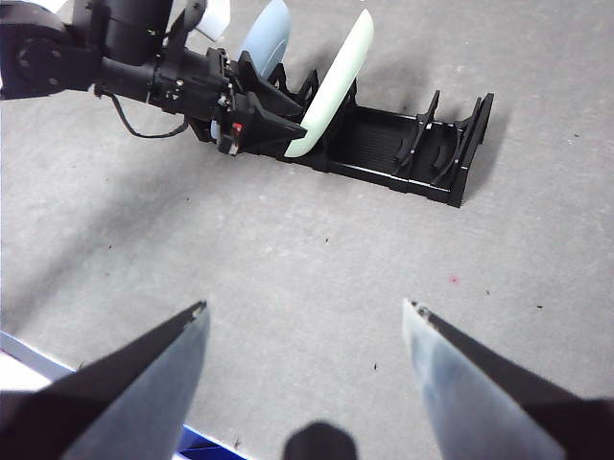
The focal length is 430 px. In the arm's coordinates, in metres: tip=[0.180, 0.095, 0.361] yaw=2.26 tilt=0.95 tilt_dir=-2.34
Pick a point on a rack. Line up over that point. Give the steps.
Rack: at (408, 158)
Spot straight below the gripper: (364, 445)
Gap right in the image ≈ 0.074 m
Gap up in the image ≈ 0.318 m
Image right, in the arm's axes = (cos(yaw), sin(yaw)) = (cos(2.26), sin(2.26)) = (-0.636, 0.772)
Image up, in the arm's axes = (-sin(yaw), cos(yaw)) = (-0.772, -0.636)
Move = gap right × image right + gap up × image up = 0.074 × (-0.636, 0.772) + 0.318 × (-0.772, -0.636) = (-0.293, -0.145) m
Target = tip + move = (0.180, 0.095) + (-0.293, -0.145) = (-0.113, -0.050) m
Length of the move = √((-0.293)² + (-0.145)²) = 0.327 m
Lined up already (within 0.02 m)? 0.327 ≥ 0.02, so no
